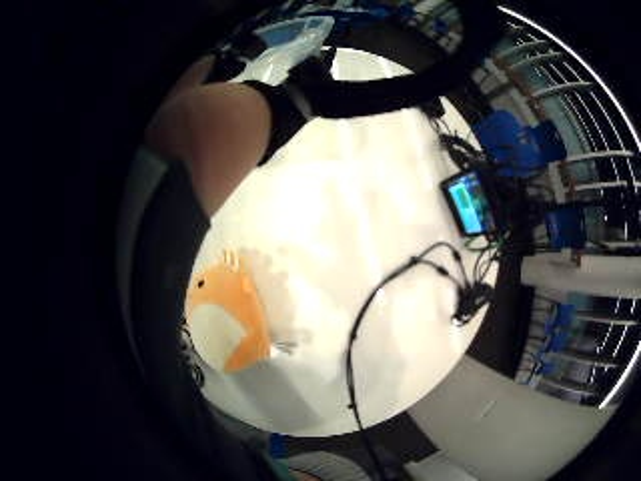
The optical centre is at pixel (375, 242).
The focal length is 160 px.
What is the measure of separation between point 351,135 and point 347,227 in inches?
6.51

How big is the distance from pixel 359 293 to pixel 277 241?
138mm

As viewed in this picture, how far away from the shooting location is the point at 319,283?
0.699 feet

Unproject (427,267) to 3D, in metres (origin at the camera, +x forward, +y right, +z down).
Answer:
(0.273, 0.090, 0.043)

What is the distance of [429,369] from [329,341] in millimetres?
227

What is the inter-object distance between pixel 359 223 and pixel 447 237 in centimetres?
17.0

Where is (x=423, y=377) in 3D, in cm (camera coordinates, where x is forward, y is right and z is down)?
(26.0, 10.2, 28.8)

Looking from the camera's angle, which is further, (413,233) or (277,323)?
(413,233)

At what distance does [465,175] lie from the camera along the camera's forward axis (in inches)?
9.42

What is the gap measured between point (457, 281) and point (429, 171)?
8.84 inches

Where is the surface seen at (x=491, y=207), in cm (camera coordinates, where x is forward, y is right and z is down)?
(22.3, 19.1, -5.8)

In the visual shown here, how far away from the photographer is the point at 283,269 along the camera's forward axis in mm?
198

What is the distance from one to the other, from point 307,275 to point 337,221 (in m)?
0.086

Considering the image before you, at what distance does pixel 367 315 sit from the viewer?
0.233 meters

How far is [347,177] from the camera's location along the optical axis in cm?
23.7

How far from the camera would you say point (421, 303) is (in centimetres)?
26.5

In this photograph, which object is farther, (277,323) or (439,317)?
(439,317)

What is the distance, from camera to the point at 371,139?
0.839 feet

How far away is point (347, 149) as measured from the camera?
0.789 feet

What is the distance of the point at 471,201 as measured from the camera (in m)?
0.250

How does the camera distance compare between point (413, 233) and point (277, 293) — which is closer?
point (277, 293)
